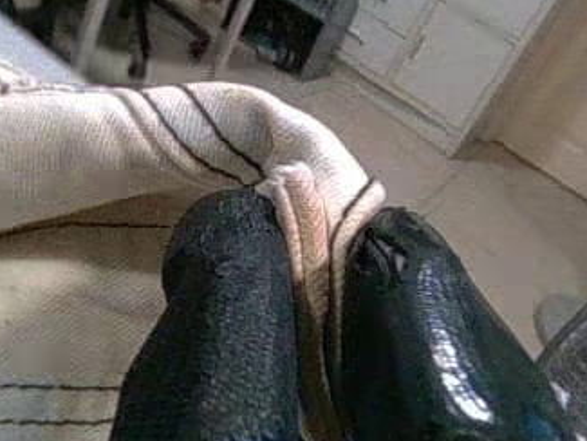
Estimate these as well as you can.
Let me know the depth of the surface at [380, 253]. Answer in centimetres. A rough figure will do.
8 cm
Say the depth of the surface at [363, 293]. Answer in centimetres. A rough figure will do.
8 cm
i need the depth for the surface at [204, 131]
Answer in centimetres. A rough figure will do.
10 cm
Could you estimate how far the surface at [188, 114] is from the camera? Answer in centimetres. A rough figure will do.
10 cm
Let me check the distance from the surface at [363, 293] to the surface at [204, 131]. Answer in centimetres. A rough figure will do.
4 cm
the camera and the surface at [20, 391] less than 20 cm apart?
yep
